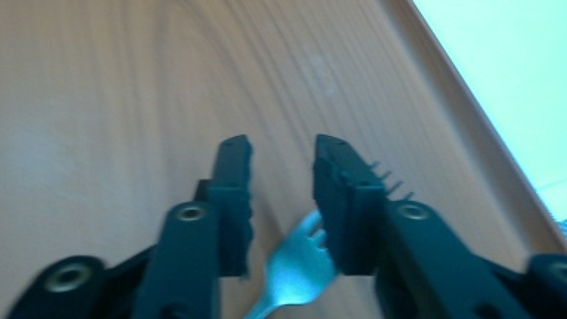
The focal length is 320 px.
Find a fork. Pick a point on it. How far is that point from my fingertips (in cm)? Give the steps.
Where the fingertips would meet: at (278, 160), depth ≈ 11.2 cm
Fork: at (300, 266), depth ≈ 11.8 cm
Forward = object depth − fingertip depth = 11.8 − 11.2 = 0.6 cm
Right of the fingertips ≈ 0.8 cm
Down from the fingertips ≈ 3.9 cm
Distance = √(forward² + right² + down²) = √(0.6² + 0.8² + 3.9²) = 4.0 cm
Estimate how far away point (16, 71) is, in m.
0.16
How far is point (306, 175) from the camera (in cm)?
14.5
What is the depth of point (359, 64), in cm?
16.9
